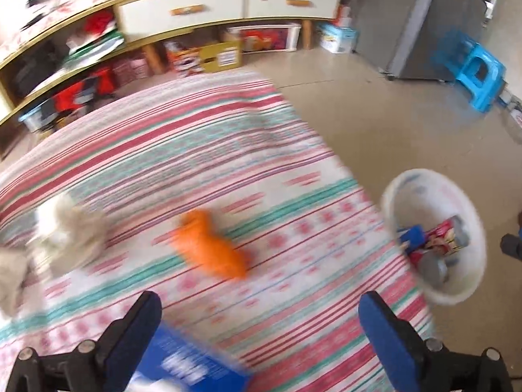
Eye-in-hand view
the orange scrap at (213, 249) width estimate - 36 mm
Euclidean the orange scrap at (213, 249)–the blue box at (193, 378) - 98 mm
